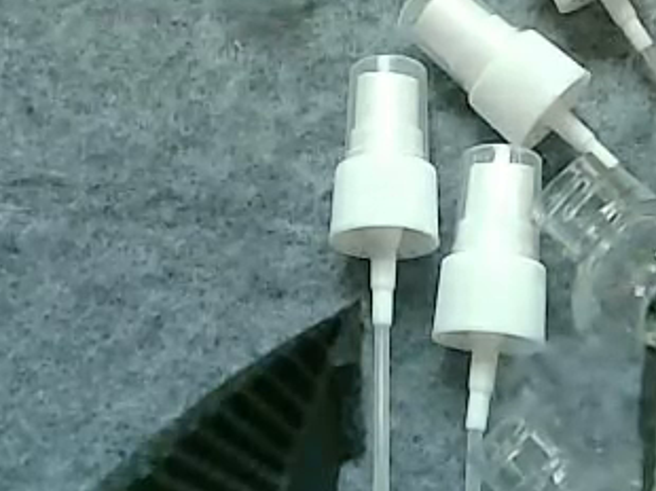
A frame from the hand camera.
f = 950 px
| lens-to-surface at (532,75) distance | 197 millimeters. |
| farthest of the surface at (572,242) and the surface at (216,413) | The surface at (572,242). |
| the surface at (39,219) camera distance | 221 millimeters. |
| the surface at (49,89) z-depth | 229 millimeters. |
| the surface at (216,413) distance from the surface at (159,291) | 102 millimeters. |
